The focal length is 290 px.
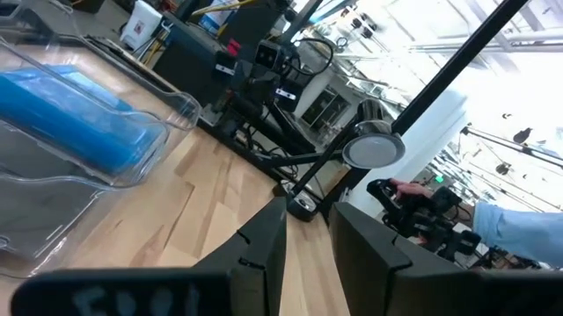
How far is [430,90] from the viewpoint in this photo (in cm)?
65.4

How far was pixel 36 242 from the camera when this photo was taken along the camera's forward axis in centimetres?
21.3

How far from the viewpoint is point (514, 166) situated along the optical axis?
3.53 meters

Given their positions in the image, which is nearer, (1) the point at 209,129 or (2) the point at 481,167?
(1) the point at 209,129

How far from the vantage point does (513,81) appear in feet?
10.57

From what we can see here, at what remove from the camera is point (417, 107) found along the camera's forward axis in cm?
66.3

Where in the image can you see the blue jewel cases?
[71, 118]

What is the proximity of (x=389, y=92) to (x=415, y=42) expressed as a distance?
744 millimetres

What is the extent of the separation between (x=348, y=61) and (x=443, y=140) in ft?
5.84

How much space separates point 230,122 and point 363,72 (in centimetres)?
393.6

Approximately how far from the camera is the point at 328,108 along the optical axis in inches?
158.15

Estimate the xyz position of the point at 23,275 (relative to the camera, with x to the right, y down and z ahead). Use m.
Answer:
(-0.177, 0.078, 0.192)

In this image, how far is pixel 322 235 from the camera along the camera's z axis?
589 millimetres

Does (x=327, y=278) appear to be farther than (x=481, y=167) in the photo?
No

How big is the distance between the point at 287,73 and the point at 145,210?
1.218 feet

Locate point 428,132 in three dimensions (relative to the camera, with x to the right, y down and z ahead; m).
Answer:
(1.686, -0.323, 3.297)

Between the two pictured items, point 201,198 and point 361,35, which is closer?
point 201,198

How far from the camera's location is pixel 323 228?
2.044 feet
